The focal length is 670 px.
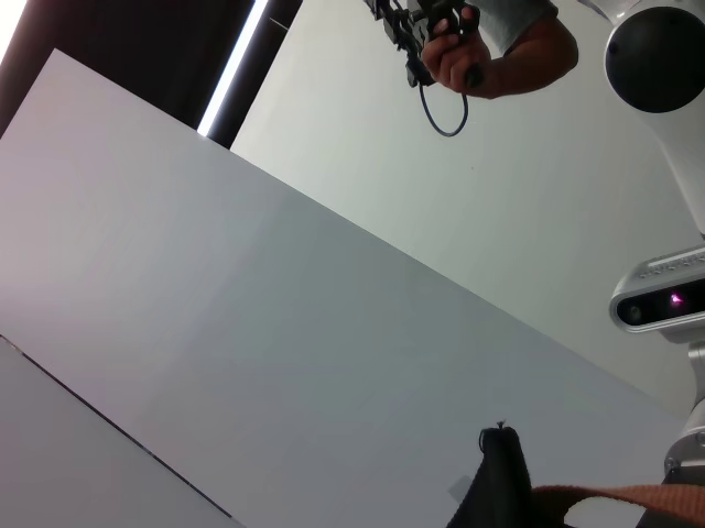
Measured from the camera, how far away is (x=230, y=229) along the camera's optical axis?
0.91m

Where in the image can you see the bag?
(500, 484)

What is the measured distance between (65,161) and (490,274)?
1.40m

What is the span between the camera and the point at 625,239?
6.436 ft

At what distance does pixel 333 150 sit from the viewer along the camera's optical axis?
2299 millimetres

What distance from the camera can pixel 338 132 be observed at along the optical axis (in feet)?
7.55

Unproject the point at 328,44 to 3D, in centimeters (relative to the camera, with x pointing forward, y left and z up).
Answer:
(235.8, 5.8, 78.2)

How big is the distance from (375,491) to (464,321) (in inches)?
9.21

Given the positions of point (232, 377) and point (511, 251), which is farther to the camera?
point (511, 251)

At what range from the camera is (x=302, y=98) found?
2.37 metres

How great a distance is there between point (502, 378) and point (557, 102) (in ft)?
4.88

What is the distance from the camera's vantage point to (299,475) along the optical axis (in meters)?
0.85

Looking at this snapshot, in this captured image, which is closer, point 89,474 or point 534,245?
point 89,474

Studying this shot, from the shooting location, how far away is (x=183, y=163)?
0.94 meters

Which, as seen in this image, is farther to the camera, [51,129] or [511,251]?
[511,251]

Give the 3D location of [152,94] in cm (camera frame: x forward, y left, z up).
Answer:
(296.1, 84.4, 76.2)

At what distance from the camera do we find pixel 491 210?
6.867 ft

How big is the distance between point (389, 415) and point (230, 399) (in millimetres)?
213
